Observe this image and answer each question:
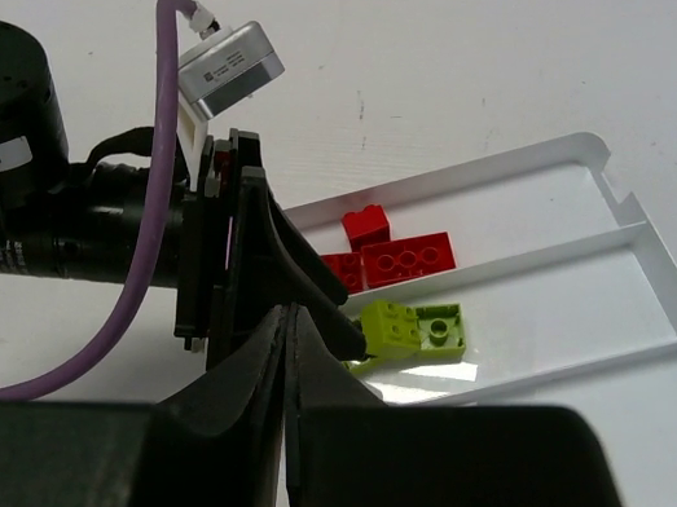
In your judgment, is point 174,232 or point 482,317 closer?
point 174,232

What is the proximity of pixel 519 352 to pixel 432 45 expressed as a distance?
0.296 metres

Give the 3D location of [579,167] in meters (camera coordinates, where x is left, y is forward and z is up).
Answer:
(-0.187, 0.404, 0.067)

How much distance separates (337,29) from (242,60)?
33.7cm

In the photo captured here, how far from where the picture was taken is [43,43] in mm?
564

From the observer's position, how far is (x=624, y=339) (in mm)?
346

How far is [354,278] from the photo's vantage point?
0.368 metres

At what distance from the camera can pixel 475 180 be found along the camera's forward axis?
0.407 metres

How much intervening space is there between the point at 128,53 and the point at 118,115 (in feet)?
0.280

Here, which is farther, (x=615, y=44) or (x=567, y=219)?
(x=615, y=44)

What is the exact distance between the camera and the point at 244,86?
209 millimetres

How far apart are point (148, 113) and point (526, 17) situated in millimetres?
373

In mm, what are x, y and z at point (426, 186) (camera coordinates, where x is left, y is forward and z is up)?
(-68, 403, 52)

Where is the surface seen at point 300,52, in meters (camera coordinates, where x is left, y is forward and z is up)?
(0.038, 0.501, 0.199)

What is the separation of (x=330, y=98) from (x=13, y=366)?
1.175ft

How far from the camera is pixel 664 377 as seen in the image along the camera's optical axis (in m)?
0.332

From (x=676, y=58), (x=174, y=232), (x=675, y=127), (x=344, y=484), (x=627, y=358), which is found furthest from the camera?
(x=676, y=58)

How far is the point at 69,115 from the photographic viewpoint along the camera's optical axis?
20.04 inches

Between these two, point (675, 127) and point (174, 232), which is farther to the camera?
point (675, 127)

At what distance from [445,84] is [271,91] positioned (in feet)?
0.533

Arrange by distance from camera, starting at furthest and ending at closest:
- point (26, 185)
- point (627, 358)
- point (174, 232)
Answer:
point (627, 358) > point (174, 232) > point (26, 185)

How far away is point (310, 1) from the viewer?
1.741 ft

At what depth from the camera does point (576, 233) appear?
38.3cm
